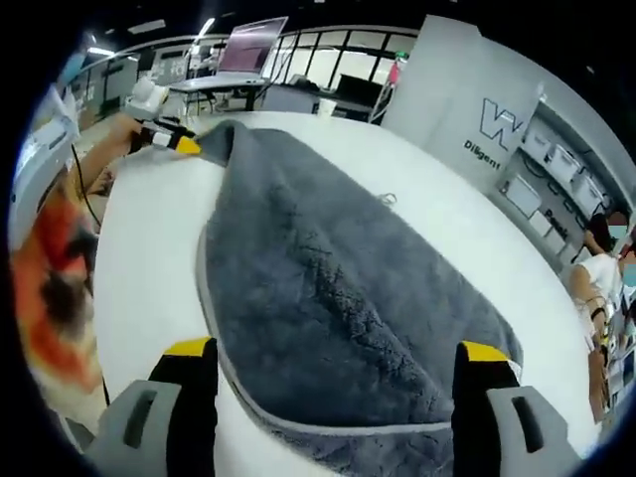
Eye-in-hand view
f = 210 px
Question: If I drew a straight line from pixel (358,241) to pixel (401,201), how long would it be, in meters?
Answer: approximately 0.186 m

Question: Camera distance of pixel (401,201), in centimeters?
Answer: approximately 38.1 cm

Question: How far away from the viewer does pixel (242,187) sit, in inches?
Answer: approximately 10.4 in

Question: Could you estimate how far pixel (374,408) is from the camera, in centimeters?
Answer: approximately 12.3 cm

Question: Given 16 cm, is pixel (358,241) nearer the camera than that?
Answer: no

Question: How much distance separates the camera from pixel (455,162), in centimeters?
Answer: approximately 213.8 cm

